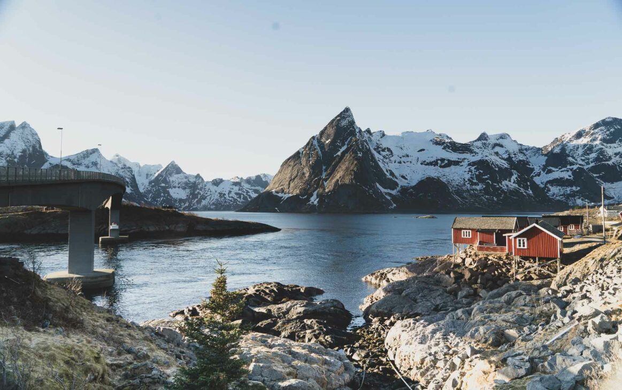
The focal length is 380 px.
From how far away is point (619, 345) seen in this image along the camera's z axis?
13586mm

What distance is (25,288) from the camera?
17766 mm

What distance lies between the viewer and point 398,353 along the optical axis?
80.4ft

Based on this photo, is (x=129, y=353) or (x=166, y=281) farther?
(x=166, y=281)

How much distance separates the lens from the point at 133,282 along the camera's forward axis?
160 feet

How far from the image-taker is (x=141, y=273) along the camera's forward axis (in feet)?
181

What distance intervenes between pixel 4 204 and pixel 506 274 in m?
49.0

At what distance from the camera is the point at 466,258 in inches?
1950

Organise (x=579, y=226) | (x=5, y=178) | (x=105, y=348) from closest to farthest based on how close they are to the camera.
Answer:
1. (x=105, y=348)
2. (x=5, y=178)
3. (x=579, y=226)

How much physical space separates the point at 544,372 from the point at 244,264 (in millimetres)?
57024

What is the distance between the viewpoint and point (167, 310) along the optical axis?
37.1 m

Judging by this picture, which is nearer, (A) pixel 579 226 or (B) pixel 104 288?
(B) pixel 104 288

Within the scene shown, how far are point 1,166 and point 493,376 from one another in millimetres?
36029

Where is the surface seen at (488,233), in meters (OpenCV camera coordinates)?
(24.59, 5.37, 52.50)

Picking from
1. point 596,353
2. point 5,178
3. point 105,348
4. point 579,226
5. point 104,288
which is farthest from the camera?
point 579,226

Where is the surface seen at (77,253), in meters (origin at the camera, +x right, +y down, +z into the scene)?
(-27.59, 6.91, 44.75)

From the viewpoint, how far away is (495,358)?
18.5 metres

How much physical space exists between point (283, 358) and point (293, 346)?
3.28 metres

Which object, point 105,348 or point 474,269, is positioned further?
point 474,269

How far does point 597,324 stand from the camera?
55.6ft

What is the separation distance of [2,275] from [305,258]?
60.5 meters

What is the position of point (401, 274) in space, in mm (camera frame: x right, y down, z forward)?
(12298, 10743, 51281)

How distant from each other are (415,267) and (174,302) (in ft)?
105
